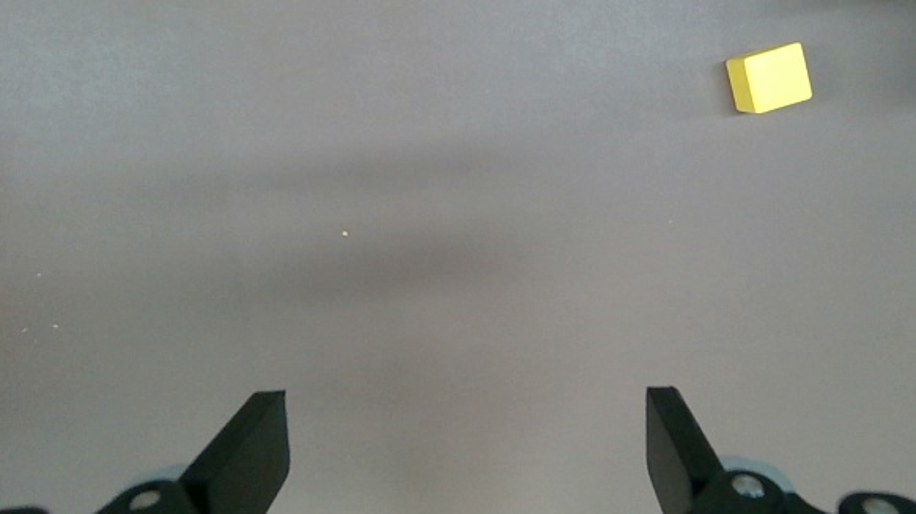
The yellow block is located 446 mm from the end effector's fingertips.
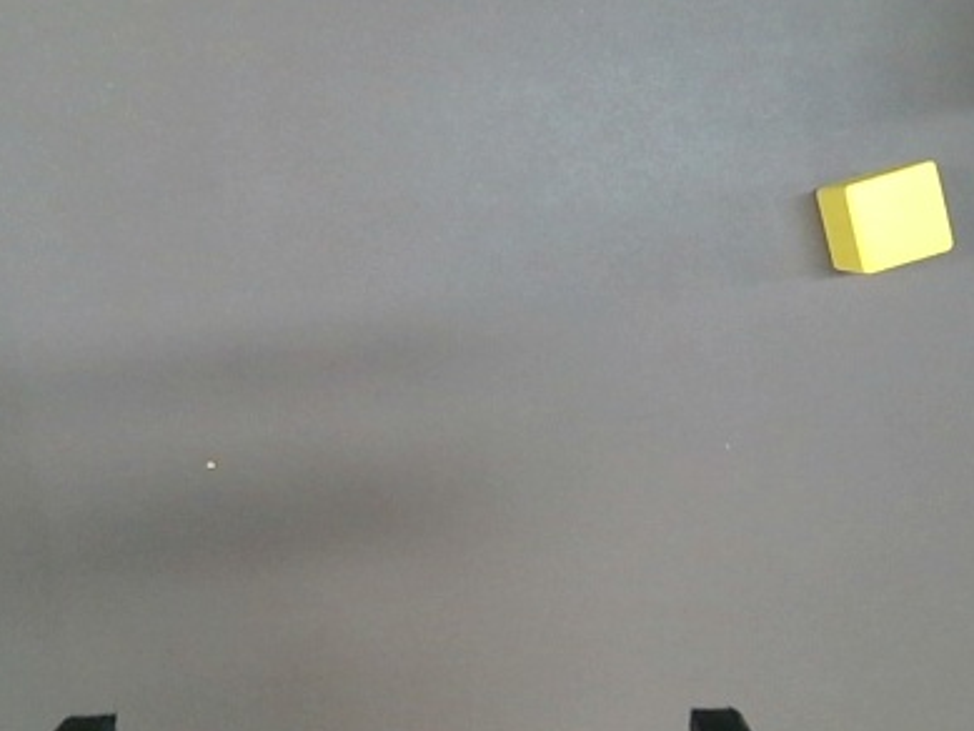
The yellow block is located 446 mm from the end effector's fingertips.
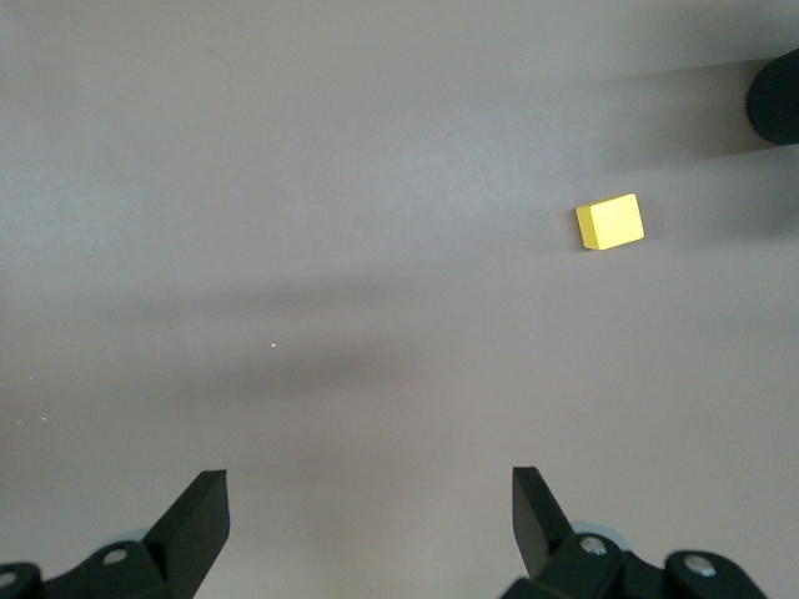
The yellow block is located 446 mm from the end effector's fingertips.
